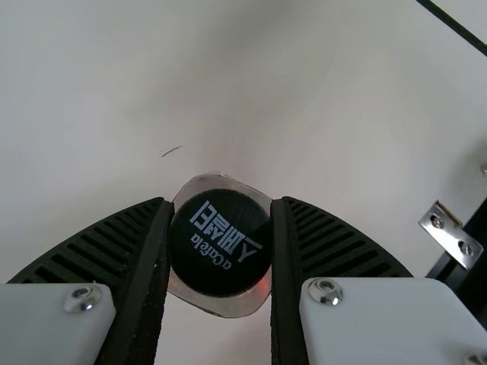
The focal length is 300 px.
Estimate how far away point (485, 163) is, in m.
0.357
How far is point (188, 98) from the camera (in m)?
0.342
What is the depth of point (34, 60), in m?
0.337
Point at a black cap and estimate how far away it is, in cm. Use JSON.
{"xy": [221, 246], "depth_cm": 10.7}
